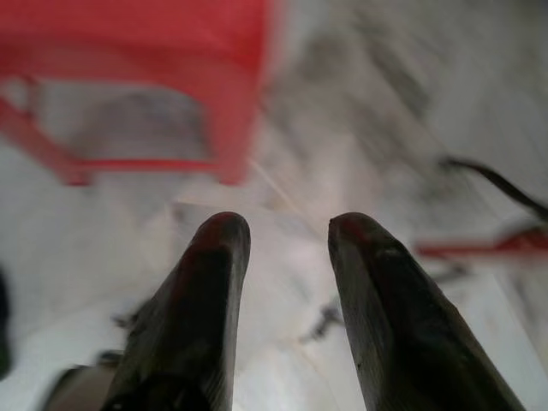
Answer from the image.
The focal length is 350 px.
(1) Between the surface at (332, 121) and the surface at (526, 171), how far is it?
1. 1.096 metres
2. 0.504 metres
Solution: 2
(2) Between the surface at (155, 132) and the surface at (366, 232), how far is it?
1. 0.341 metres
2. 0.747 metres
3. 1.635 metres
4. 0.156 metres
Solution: 2
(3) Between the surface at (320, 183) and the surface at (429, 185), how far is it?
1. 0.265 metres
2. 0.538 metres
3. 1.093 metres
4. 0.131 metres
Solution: 1
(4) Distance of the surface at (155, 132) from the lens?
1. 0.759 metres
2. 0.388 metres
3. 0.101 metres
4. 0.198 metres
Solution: 1
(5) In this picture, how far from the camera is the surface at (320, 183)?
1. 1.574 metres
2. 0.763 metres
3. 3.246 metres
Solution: 2
